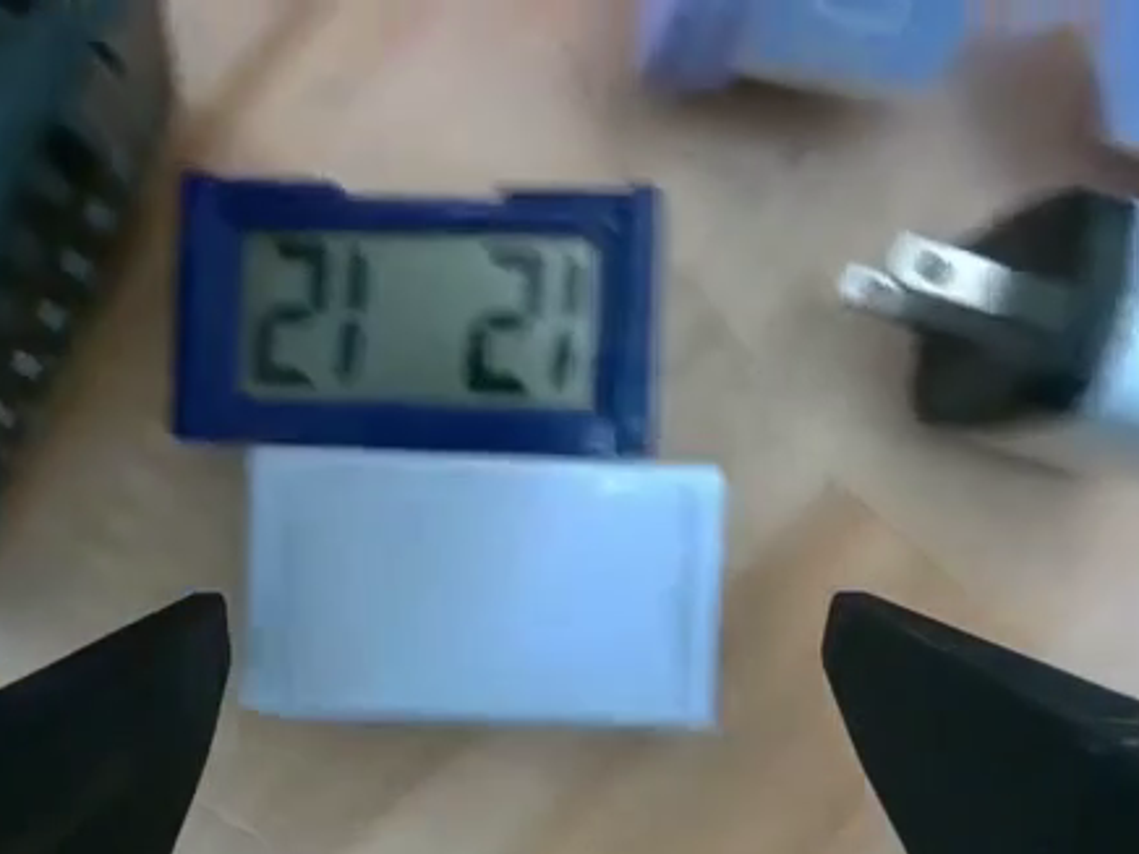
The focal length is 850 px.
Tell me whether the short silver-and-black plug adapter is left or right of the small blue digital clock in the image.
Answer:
Right
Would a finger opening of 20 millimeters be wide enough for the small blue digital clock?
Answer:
No
